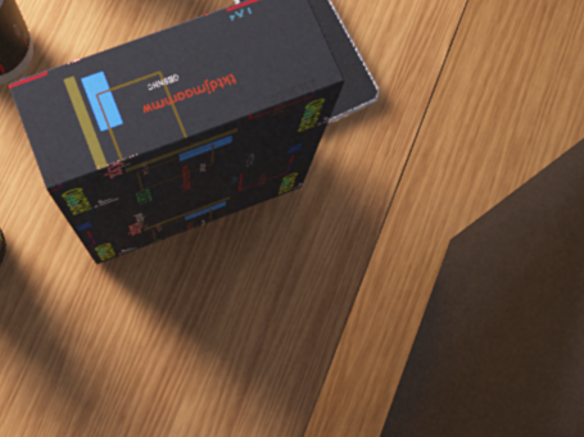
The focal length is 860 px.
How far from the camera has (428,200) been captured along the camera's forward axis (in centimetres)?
154.7

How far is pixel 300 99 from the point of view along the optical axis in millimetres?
464

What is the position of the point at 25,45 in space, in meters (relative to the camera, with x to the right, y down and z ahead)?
(-0.204, -0.133, 0.647)

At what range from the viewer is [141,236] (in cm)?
61.0

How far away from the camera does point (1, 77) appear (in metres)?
0.65

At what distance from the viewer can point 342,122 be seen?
0.68 m

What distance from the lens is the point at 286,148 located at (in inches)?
21.40

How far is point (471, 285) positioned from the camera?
1.24 m

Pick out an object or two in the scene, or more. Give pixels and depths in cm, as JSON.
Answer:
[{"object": "box", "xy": [182, 122], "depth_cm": 45.0}]

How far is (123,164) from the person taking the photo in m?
0.45
